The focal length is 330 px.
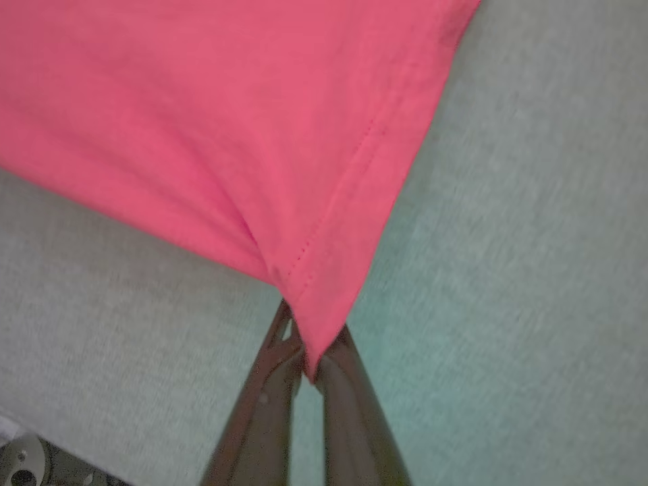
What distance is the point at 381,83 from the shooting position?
0.432 feet

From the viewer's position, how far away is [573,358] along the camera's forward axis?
147 millimetres

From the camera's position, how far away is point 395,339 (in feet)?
0.461

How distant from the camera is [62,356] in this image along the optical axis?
0.133 m

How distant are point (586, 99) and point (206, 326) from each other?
19.9cm

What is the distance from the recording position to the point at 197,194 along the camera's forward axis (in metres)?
0.122

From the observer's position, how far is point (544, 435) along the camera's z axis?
144 millimetres

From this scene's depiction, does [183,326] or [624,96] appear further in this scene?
[624,96]

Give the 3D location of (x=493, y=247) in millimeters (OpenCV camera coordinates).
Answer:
(73, 2, 148)

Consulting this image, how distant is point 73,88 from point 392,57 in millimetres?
123

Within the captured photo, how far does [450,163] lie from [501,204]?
0.029 m

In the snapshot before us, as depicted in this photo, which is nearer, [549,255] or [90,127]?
[90,127]

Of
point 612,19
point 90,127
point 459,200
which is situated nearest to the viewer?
point 90,127

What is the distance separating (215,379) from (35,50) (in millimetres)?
150

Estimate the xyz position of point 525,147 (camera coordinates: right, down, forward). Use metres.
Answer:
(0.088, -0.042, 0.154)

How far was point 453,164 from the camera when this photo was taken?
0.489 ft

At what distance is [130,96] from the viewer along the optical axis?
12.6 cm

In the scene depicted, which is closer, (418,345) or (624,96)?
(418,345)

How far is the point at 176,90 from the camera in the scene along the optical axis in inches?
4.97

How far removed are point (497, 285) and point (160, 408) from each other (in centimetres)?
15.5

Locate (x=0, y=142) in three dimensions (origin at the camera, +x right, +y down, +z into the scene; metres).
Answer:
(-0.127, -0.040, 0.122)

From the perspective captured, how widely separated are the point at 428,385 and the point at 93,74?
18.4 cm

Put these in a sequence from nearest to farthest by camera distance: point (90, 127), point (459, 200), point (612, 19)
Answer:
point (90, 127) < point (459, 200) < point (612, 19)
